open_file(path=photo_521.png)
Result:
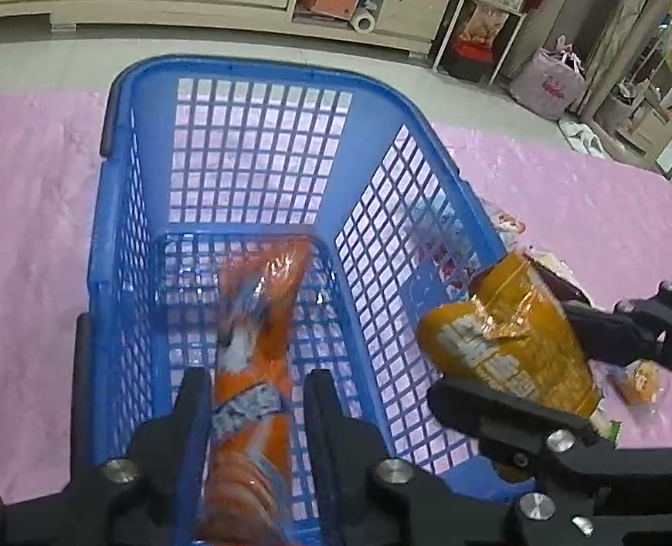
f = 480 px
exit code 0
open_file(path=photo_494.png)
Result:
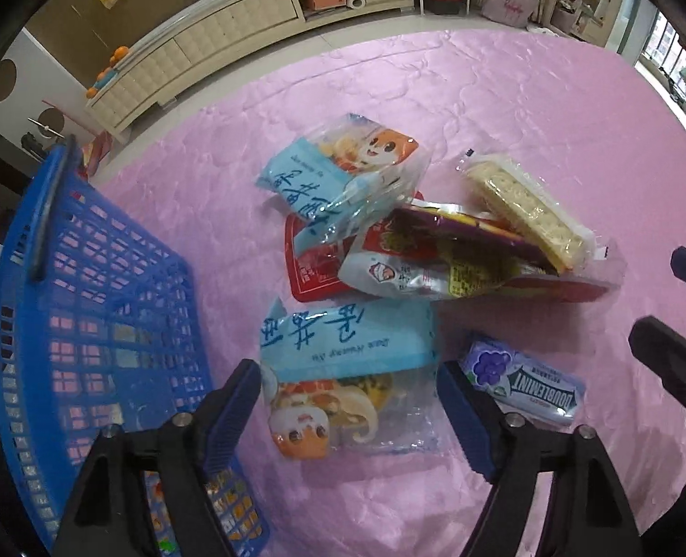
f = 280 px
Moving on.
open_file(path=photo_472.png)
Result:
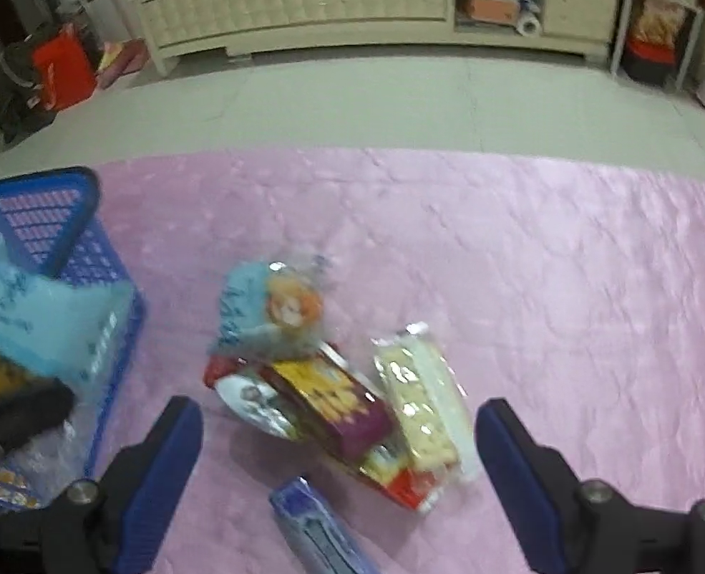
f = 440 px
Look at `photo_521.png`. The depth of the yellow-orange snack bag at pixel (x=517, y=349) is 5.3 inches.
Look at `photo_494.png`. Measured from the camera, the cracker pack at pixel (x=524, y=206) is 4.8 inches away.
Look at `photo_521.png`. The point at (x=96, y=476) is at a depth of 2.8 inches.
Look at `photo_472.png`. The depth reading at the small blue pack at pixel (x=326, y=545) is 8.1 inches.
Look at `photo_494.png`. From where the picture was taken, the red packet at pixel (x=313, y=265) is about 5.9 inches away.
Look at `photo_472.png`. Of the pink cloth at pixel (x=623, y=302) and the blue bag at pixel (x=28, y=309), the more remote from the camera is the pink cloth.
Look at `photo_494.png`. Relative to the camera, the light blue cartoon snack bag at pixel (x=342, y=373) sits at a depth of 4.2 inches.
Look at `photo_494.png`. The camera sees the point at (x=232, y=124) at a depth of 8.2 inches.
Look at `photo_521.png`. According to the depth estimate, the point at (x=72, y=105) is 14.8 inches from the camera.
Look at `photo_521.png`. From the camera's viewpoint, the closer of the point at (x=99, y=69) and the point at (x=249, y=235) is the point at (x=249, y=235).
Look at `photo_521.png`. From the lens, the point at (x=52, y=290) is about 10.3 inches away.
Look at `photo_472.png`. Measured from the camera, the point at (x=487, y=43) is 50.2 inches away.
